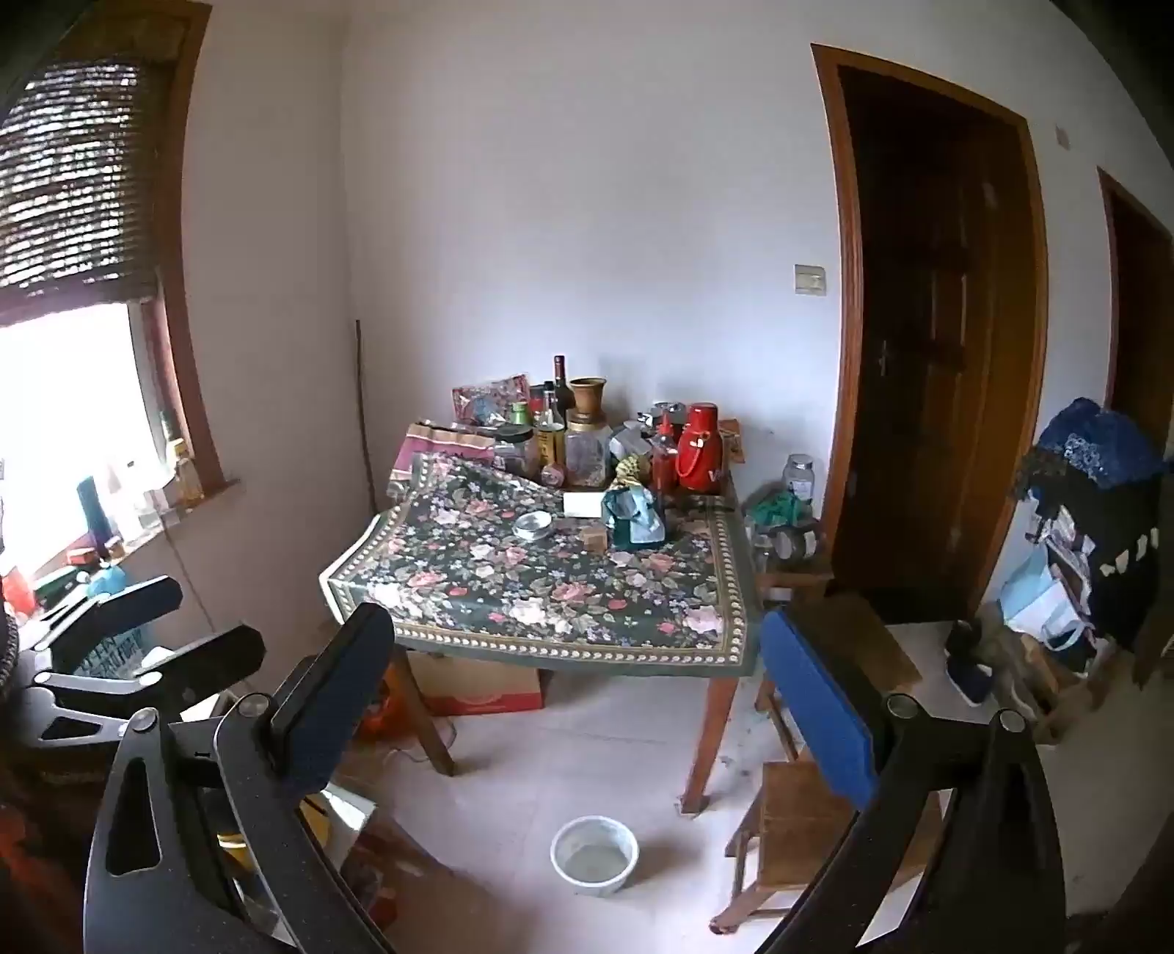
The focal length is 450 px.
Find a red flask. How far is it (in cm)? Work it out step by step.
Pixel: (698, 452)
Endpoints: (699, 403), (699, 493)
Size in the image = 493 - 403 = 90 px
True size ≈ 18.6 cm
Distance from the camera = focal length · true size / size in the image = 450 · 18.6 / 90 = 93.0 cm
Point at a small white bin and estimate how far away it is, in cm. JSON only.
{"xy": [593, 849], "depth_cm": 80.0}
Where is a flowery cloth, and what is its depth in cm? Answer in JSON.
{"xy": [462, 588], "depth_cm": 69.8}
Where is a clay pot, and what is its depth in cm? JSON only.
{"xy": [588, 389], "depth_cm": 95.8}
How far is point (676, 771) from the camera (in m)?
1.01
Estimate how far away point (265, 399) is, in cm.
98.5
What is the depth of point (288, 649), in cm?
104.3
